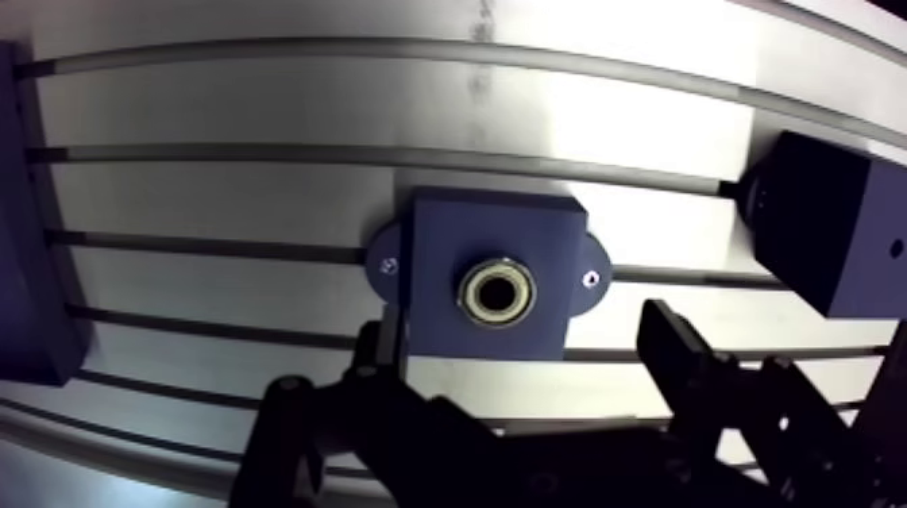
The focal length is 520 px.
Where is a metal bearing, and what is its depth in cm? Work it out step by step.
Location: (496, 299)
Edges: (459, 293), (535, 293)
Apparent size = 535 − 459 = 76 px
True size ≈ 3.3 cm
Depth = focal length × true size ÷ apparent size = 520 × 3.3 ÷ 76 = 22.6 cm
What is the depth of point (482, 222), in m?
0.22
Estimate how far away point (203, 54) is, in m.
0.22
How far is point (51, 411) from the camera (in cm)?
30.3
